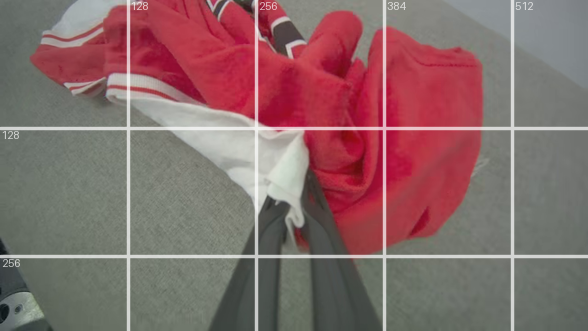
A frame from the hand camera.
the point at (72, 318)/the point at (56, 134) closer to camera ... point at (72, 318)
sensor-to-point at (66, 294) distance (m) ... 0.139
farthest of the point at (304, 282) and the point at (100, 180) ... point at (100, 180)
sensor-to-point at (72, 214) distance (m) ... 0.153
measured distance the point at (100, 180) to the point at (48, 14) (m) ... 0.205
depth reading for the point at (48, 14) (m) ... 0.211
